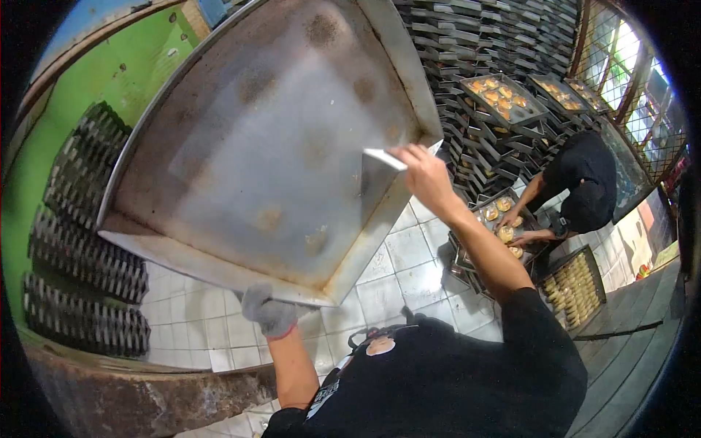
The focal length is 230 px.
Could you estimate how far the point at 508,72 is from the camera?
1234mm

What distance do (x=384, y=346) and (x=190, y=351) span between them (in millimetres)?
2293

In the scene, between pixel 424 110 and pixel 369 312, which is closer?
pixel 424 110

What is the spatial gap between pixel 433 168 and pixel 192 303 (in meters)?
2.427

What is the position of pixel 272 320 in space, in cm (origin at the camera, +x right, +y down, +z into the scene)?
(-11.2, 14.1, 29.3)

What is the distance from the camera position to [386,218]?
1.560ft

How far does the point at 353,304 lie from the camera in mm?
1458

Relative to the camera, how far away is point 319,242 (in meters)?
0.415

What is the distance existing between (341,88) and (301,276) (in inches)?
13.33

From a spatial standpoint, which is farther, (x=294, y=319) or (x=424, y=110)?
(x=424, y=110)

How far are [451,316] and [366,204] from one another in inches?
49.81

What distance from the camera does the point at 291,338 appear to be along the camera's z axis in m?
0.333

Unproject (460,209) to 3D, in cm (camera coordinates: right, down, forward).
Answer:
(19.7, -2.4, 37.0)

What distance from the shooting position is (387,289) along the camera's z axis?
4.949ft

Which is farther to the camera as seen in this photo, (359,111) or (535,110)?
(535,110)

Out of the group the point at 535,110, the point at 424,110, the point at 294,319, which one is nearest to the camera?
the point at 294,319

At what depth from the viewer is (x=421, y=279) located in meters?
1.497

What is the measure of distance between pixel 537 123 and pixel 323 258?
146.1 cm

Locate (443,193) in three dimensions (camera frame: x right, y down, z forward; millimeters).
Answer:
(162, -50, 370)

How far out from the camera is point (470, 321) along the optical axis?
1263 millimetres

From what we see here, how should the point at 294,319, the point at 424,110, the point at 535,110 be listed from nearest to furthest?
1. the point at 294,319
2. the point at 424,110
3. the point at 535,110

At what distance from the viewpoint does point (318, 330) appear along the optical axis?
150.7 cm

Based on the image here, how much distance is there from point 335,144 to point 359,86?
0.361 ft
